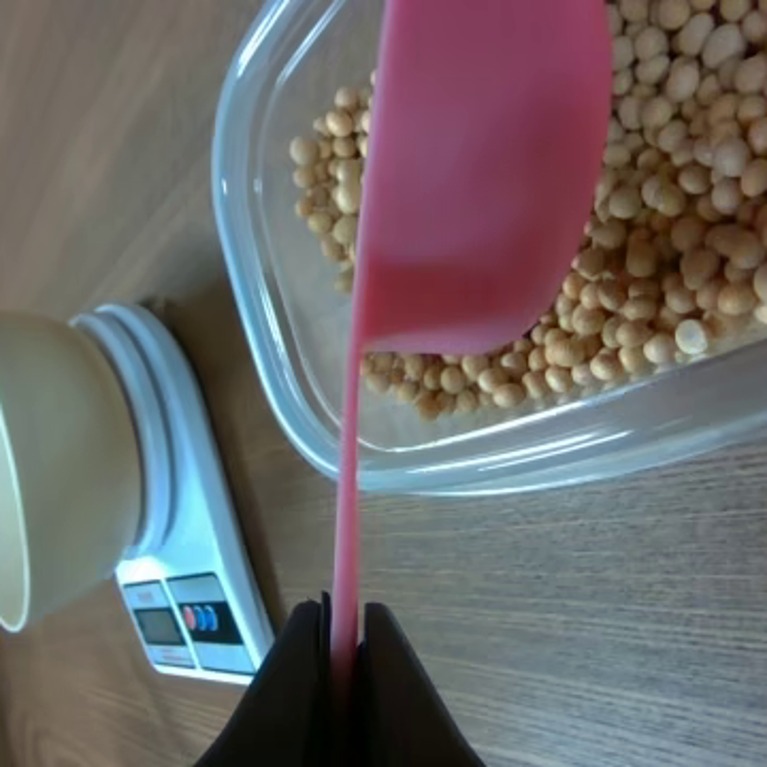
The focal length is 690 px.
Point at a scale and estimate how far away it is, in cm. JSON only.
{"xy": [184, 574], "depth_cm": 36.7}
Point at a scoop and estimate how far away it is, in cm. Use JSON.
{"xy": [491, 107], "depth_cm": 10.5}
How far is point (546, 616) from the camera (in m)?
0.22
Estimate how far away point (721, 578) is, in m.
0.17
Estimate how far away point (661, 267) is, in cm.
13.7
